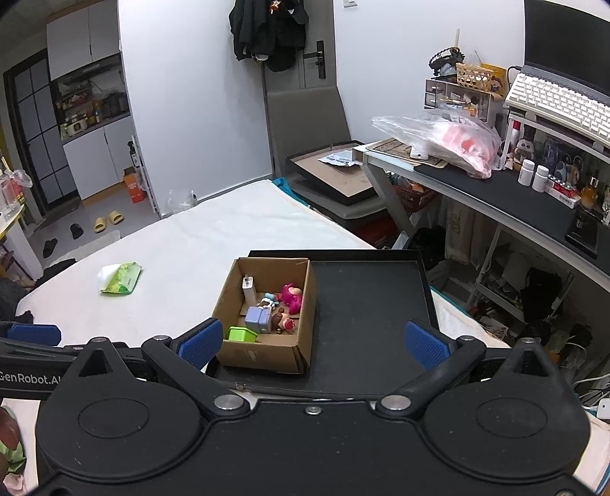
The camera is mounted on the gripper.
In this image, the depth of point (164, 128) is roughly 1.47 m.
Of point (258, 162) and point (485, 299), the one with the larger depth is point (258, 162).
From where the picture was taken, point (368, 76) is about 1.03 m away.
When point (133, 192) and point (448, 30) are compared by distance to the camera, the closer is point (448, 30).
